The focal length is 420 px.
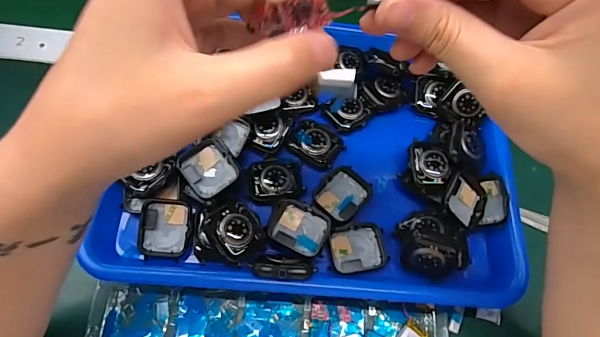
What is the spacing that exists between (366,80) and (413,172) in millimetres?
95

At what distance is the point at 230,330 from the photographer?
31.0 cm

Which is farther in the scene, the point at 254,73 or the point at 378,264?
the point at 378,264

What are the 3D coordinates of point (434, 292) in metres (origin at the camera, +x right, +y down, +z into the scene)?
(0.102, 0.095, 0.319)

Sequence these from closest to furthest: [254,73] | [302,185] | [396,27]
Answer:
1. [254,73]
2. [396,27]
3. [302,185]

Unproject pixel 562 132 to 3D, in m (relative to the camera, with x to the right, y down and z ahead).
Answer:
(0.092, -0.012, 0.147)

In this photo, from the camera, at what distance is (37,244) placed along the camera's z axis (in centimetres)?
17.0

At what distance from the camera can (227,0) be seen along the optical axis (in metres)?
0.166

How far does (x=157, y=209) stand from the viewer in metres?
0.319

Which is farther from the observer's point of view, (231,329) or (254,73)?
(231,329)

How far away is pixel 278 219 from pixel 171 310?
0.104 metres

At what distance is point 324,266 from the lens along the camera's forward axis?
0.321 m

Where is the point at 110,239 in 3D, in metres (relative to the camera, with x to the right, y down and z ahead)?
(-0.142, 0.053, 0.313)

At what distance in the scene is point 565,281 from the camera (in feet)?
0.713

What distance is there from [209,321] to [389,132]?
21.6 centimetres

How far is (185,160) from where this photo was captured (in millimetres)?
317

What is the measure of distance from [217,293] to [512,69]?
0.841 feet

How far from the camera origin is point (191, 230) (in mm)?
317

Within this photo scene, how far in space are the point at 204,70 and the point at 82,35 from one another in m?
0.040

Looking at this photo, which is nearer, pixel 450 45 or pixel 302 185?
pixel 450 45

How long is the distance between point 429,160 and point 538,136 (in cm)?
19.0

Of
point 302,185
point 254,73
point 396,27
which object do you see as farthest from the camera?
point 302,185

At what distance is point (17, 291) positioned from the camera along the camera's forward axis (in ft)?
0.612
